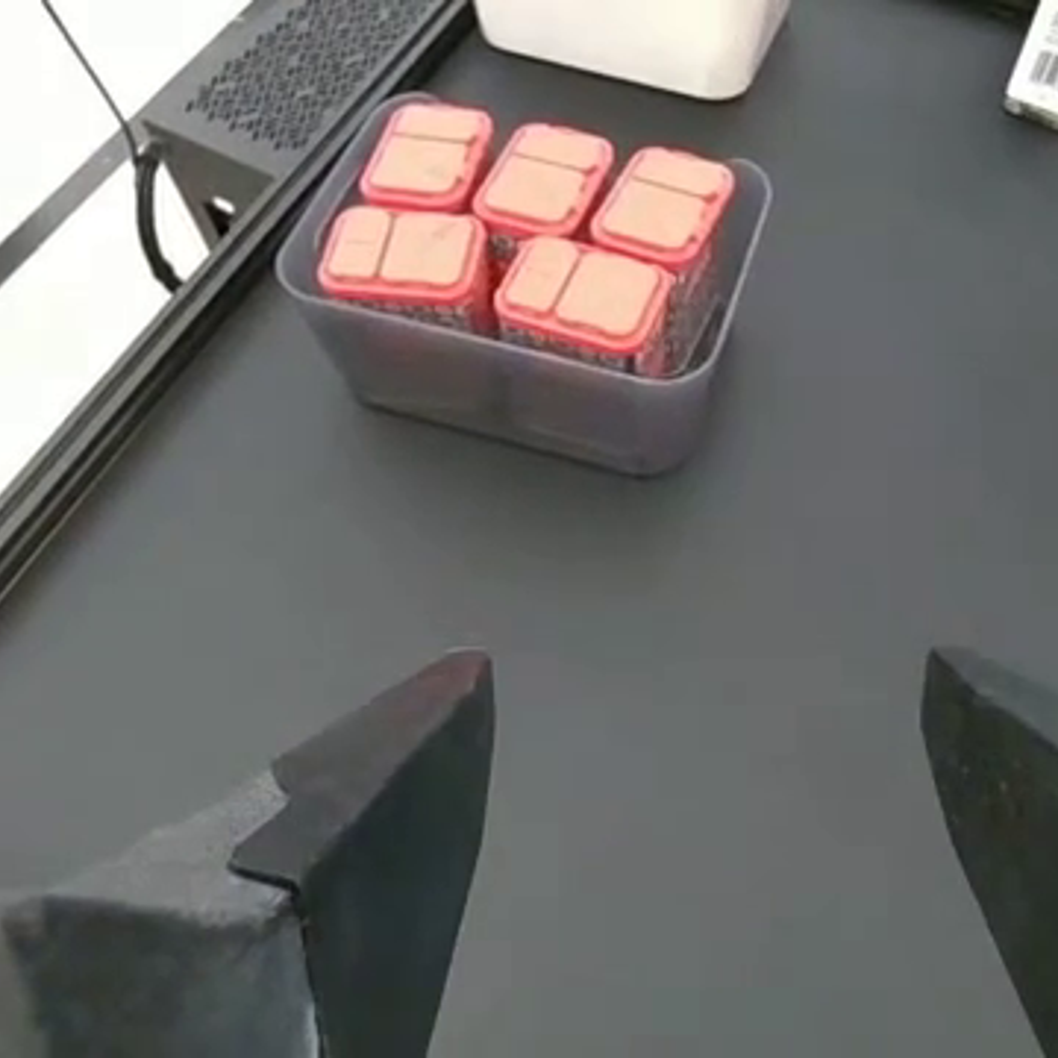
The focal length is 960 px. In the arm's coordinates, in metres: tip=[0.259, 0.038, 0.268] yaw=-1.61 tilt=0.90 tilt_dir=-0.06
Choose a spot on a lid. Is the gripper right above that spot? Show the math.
Lid: pixel (401, 254)
Where the gripper would land: (621, 988)
Error right in the image ≈ -0.096 m
Error up in the image ≈ 0.273 m
Image right, in the arm's axes = (cos(yaw), sin(yaw)) = (cos(-1.61), sin(-1.61)) = (-0.039, -0.999)
Image up, in the arm's axes = (-sin(yaw), cos(yaw)) = (0.999, -0.039)
Move = error right · image right + error up · image up = -0.096 · (-0.039, -0.999) + 0.273 · (0.999, -0.039) = (0.276, 0.085) m
Goal = tip + move = (0.259, 0.038) + (0.276, 0.085) = (0.535, 0.123) m
Distance to move = √(0.276² + 0.085²) = 0.289 m
Lined up (within 0.02 m)? 0.289 ≥ 0.02, so no
